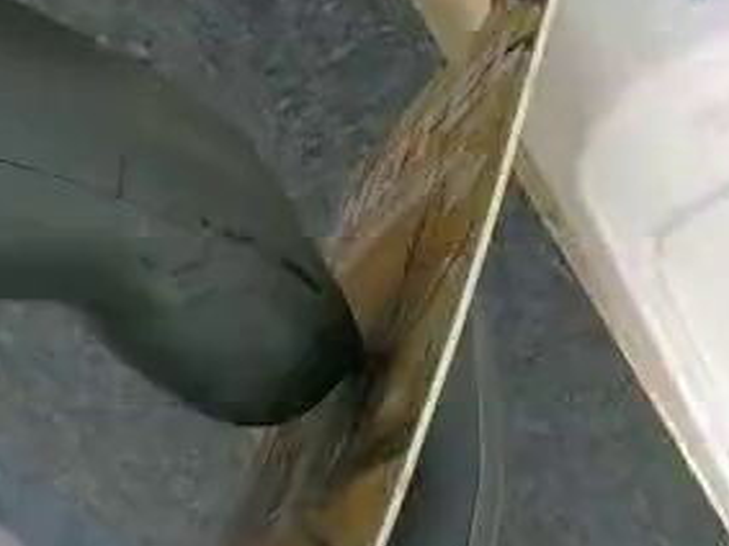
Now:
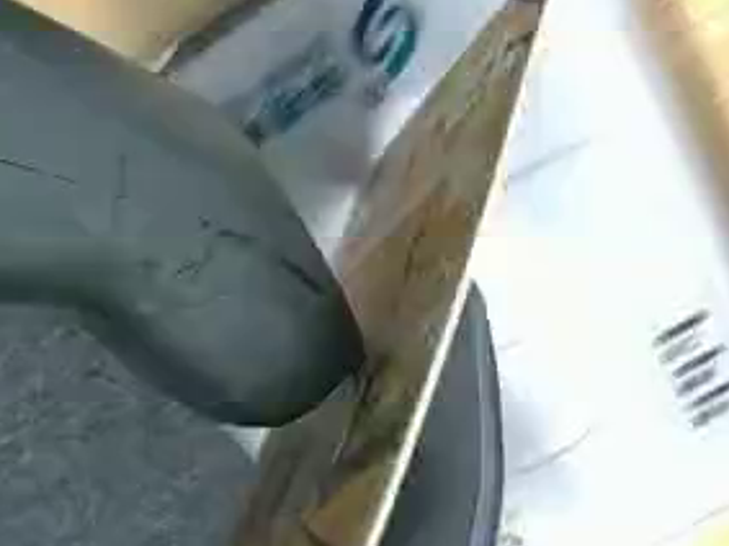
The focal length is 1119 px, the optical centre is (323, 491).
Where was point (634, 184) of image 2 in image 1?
out of view
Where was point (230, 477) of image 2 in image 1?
hidden
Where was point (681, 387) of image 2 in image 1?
out of view
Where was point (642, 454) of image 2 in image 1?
out of view
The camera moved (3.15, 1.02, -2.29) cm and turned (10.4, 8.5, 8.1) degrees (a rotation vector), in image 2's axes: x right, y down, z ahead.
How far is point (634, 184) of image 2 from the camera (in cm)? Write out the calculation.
In image 1: out of view, so can't triangulate
Estimated depth ≈ 16.9 cm
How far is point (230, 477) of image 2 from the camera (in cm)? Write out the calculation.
In image 1: hidden, so can't triangulate
Estimated depth ≈ 123.1 cm
